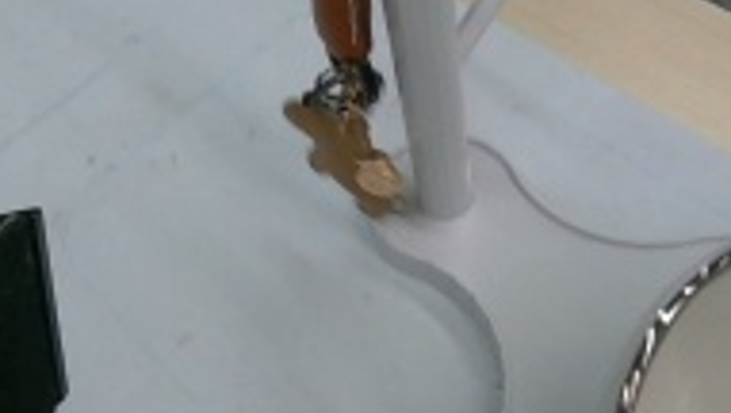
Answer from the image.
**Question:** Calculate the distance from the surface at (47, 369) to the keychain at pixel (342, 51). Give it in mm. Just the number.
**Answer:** 151

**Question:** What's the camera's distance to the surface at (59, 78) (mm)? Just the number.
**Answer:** 398

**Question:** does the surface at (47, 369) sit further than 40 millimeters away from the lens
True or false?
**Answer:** true

